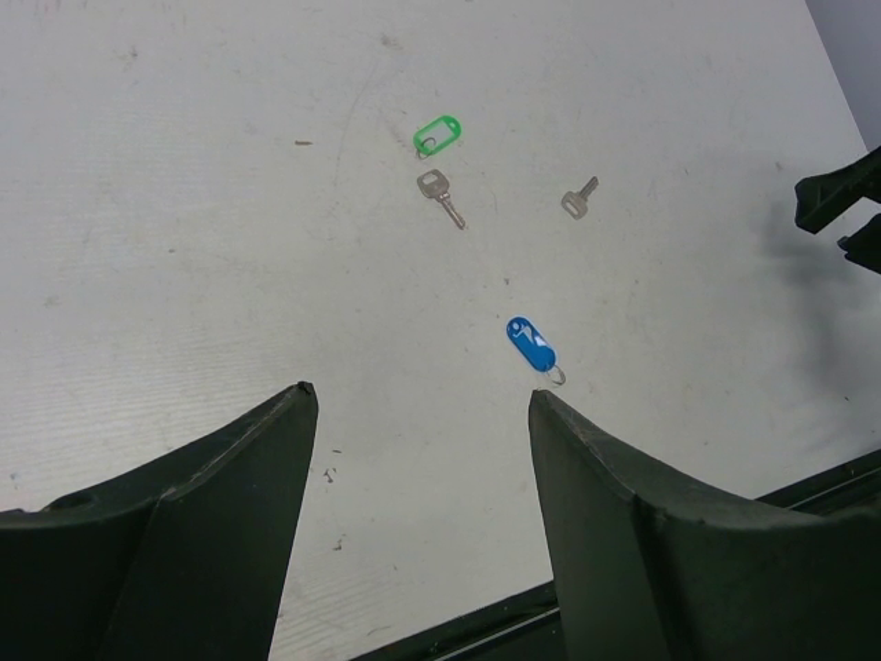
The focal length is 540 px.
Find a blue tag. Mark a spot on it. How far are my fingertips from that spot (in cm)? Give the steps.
Where the fingertips would meet: at (419, 399), depth: about 14.9 cm
Blue tag: at (525, 333), depth: about 41.9 cm
Ahead = object depth - fingertip depth = 41.9 - 14.9 = 27.0 cm
Right of the fingertips: about 7.2 cm
Down from the fingertips: about -1.9 cm
Total distance = sqrt(ahead^2 + right^2 + down^2) = sqrt(27.0^2 + 7.2^2 + (-1.9)^2) = 28.0 cm
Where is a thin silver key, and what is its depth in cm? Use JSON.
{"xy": [432, 182], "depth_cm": 42.6}
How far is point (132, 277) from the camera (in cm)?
32.8
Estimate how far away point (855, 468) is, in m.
0.520
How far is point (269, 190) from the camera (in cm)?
37.5
